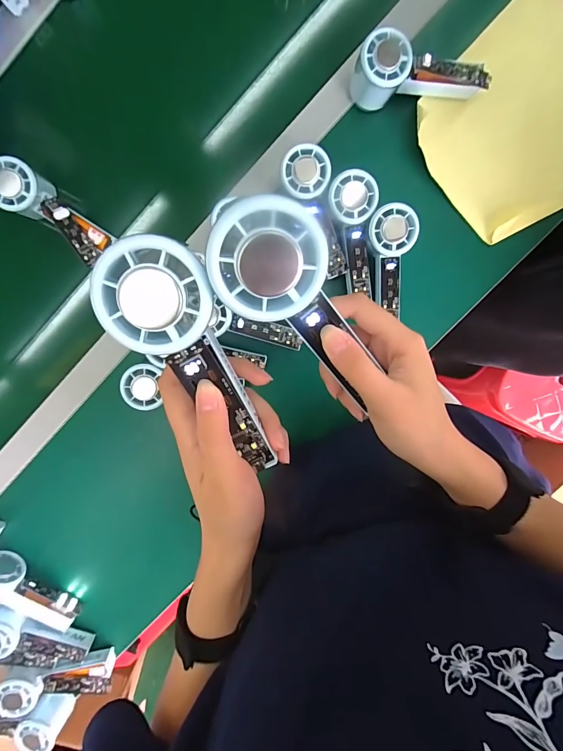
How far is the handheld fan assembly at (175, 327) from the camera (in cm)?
20.9
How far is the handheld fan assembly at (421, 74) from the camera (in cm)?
43.1
